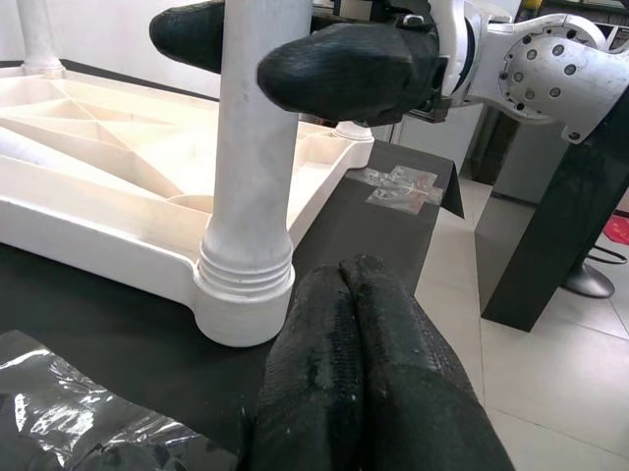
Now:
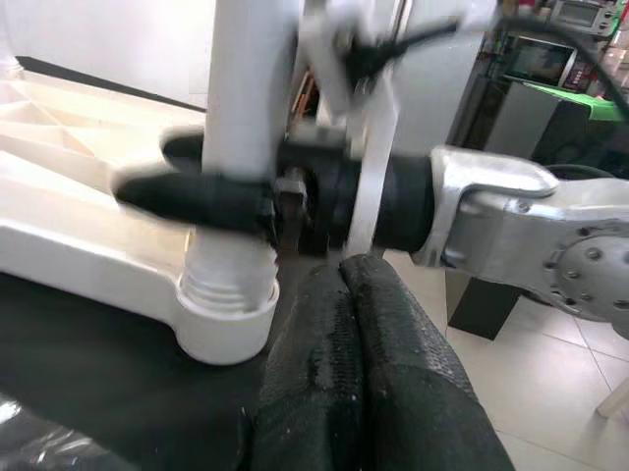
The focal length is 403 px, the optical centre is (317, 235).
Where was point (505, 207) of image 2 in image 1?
moved
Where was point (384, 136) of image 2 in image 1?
moved
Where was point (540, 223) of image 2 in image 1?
moved
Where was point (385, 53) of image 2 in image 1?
moved
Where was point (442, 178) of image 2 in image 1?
moved
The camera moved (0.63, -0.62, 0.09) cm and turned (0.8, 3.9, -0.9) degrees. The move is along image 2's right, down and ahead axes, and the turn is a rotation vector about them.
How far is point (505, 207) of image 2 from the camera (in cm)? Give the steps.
Same point in image 1: it moved, so can't triangulate
Depth by eye: about 17.2 cm
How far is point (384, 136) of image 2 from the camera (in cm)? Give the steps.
Same point in image 1: it moved, so can't triangulate
Depth by eye: about 16.9 cm
